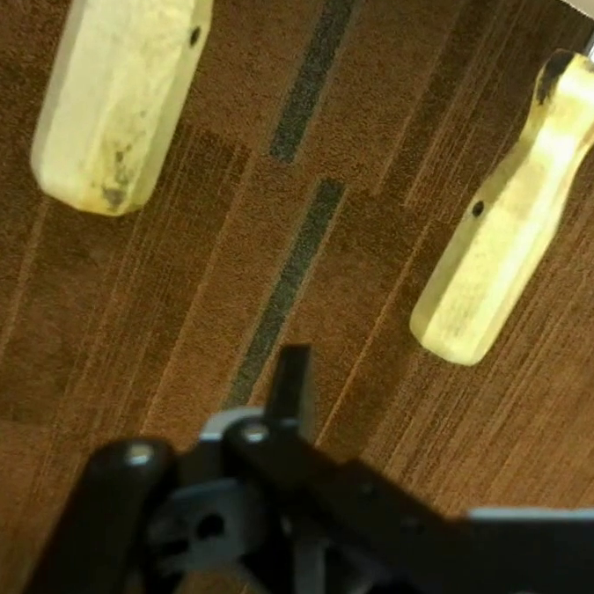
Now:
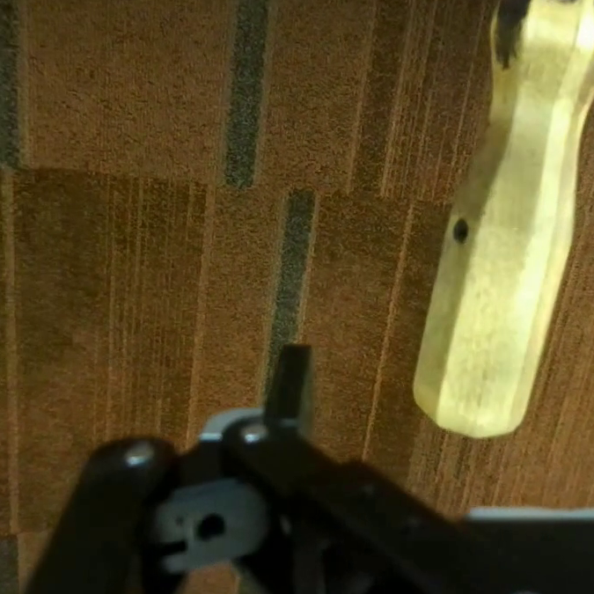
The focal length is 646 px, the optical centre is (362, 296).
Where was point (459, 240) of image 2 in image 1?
[475, 215]
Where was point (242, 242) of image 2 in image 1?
[267, 211]
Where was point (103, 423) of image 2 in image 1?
[92, 338]
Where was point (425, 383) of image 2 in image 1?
[422, 313]
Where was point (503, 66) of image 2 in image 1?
[539, 103]
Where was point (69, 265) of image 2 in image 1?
hidden
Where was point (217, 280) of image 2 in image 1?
[235, 238]
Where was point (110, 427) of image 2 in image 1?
[97, 343]
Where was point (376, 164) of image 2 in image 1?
[407, 176]
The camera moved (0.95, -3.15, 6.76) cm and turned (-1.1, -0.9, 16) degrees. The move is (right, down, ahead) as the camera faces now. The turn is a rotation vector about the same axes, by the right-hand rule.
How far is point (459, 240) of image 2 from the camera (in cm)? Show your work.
Same point in image 1: (475, 215)
Lens distortion: small
Without the rotation = (475, 215) rotated by (1.1, 0.9, -16) degrees = (457, 173)
Shift in y = 173 - 240 = -67 px
Pixels from centre = 173 - 296 = -123 px
Depth = (focal length * move down - pixels from centre * move ahead) / shift = (646 * (-3.15) - (-123) * 6.76) / (-67) = (-2034.9 - (-831.48)) / (-67) = -1203.42 / (-67) = 18.0 cm
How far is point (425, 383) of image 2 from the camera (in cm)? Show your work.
Same point in image 1: (422, 313)
Lens distortion: small
Without the rotation = (422, 313) rotated by (1.1, 0.9, -16) degrees = (433, 282)
Shift in y = 282 - 383 = -101 px
Pixels from centre = 282 - 296 = -14 px
Depth = (focal length * move down - pixels from centre * move ahead) / shift = (646 * (-3.15) - (-14) * 6.76) / (-101) = (-2034.9 - (-94.64)) / (-101) = -1940.26 / (-101) = 19.2 cm
